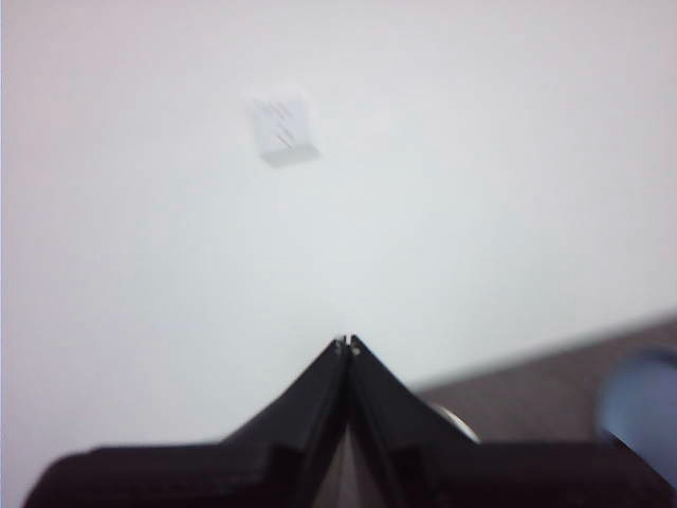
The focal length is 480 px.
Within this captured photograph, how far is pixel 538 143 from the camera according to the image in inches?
34.46

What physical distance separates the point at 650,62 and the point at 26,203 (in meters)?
1.097

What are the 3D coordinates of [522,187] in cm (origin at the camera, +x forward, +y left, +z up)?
(88.9, -32.4, 12.3)

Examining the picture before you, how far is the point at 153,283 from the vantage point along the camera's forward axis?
2.667 feet

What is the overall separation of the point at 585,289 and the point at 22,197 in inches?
39.80

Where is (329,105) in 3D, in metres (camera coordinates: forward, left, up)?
(0.805, 0.028, 0.250)

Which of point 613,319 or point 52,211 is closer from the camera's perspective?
point 52,211

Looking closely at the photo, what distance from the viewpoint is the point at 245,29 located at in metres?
0.765

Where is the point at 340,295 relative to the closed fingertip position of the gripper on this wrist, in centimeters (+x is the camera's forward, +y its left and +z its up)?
(73.8, 1.1, -4.8)

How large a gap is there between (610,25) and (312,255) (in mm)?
670

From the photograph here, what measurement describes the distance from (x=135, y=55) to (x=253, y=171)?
0.811 feet

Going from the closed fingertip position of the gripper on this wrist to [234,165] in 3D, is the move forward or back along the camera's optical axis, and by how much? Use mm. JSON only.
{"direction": "forward", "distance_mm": 664}

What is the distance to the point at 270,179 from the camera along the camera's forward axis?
81.1cm

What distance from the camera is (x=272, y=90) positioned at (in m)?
0.786

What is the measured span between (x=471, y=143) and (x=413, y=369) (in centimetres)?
43.8

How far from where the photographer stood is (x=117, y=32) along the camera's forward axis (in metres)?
0.740

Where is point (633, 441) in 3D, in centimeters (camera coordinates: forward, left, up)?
(63.0, -37.5, -24.5)

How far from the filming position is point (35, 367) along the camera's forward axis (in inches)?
31.95

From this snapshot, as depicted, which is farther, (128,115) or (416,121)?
(416,121)

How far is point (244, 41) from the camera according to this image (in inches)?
30.25

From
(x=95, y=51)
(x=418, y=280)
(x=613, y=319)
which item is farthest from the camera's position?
(x=613, y=319)

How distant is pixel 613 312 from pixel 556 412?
29.7 centimetres

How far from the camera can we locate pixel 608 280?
3.136 feet

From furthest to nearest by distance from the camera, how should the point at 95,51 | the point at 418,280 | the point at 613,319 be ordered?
the point at 613,319
the point at 418,280
the point at 95,51

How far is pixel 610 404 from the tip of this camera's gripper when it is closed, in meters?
0.664

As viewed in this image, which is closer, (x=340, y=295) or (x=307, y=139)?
(x=307, y=139)

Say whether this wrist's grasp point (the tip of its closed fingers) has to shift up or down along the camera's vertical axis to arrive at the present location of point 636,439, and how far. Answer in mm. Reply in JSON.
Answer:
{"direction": "down", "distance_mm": 214}
